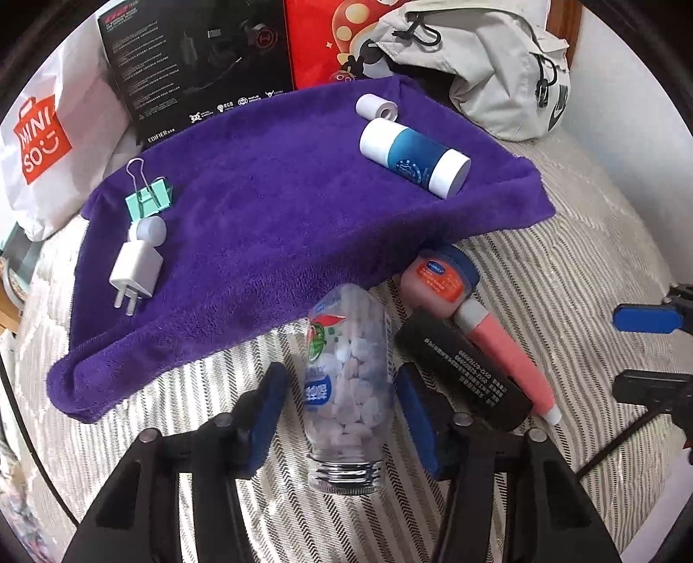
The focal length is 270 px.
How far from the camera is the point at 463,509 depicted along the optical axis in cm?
4.2

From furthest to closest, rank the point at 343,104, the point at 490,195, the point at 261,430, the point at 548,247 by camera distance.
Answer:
the point at 343,104
the point at 548,247
the point at 490,195
the point at 261,430

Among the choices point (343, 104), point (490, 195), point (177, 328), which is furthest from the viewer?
point (343, 104)

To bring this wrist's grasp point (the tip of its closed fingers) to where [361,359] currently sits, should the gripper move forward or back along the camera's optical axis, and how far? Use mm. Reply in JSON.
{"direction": "back", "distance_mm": 35}

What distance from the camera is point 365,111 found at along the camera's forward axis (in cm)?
20.6

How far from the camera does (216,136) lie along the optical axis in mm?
197

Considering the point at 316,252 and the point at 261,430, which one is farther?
the point at 316,252

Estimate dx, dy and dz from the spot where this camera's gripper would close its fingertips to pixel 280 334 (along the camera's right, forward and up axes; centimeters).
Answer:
(-3.2, 0.3, 1.7)

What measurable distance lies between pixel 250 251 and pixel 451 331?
4.77 inches

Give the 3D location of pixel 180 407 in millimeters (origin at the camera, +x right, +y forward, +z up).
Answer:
(-87, 116, -57)

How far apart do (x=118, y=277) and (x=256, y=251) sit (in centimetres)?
9.2

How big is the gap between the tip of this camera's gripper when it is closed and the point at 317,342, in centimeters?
3.5

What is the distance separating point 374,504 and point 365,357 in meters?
0.072

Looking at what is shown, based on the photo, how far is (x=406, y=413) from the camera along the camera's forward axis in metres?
0.096

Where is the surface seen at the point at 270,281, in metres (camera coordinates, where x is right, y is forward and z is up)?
(-0.030, 0.106, 0.008)

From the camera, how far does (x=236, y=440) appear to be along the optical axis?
2.78 inches

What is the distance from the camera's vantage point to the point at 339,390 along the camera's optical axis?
0.299 ft

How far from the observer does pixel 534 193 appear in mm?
138

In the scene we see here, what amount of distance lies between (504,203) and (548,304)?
7.2 cm

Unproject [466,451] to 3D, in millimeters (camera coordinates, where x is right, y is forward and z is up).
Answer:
(35, 61, -43)

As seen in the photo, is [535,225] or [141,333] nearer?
[141,333]

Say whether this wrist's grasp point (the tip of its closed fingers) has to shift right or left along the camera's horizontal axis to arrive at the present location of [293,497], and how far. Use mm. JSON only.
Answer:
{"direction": "left", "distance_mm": 22}

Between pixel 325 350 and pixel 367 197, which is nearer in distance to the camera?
pixel 325 350

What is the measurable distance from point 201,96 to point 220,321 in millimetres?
298

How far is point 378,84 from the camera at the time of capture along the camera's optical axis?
213mm

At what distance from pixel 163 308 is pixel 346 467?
5.34 inches

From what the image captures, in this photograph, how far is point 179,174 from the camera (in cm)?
19.3
